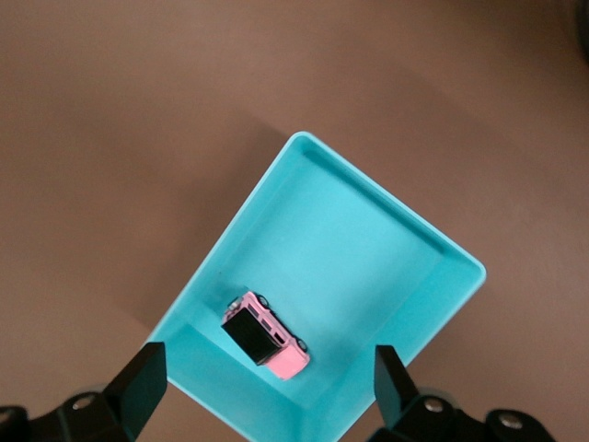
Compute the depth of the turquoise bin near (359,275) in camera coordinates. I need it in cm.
About 46.2 centimetres.
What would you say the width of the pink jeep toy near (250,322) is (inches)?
That'd be about 2.3 inches.
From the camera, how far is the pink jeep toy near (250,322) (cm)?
Depth: 43.3 centimetres.
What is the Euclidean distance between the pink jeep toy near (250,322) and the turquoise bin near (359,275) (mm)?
Best guess: 150 millimetres.
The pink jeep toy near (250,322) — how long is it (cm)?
It comes to about 12.7 centimetres.
